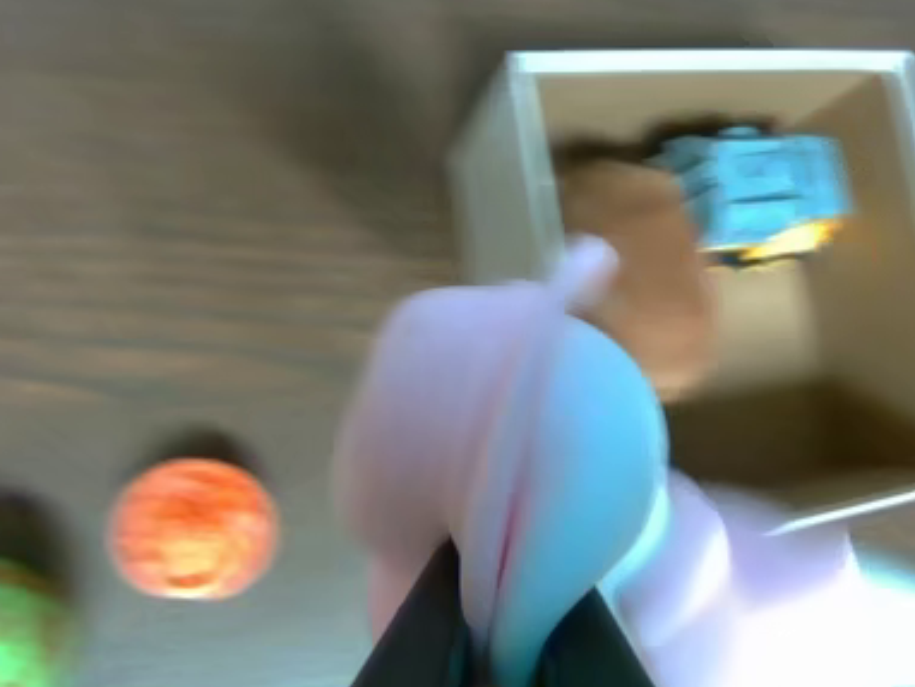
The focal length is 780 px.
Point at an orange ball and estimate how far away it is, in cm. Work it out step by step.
Pixel: (195, 515)
Edges: (194, 460), (194, 596)
Apparent size = 596 - 460 = 136 px
Actual size ≈ 5.1 cm
Distance = focal length * actual size / apparent size = 780 * 5.1 / 136 = 29.2 cm
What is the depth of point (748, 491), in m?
0.392
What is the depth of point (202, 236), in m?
0.344
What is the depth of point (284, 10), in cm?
37.4
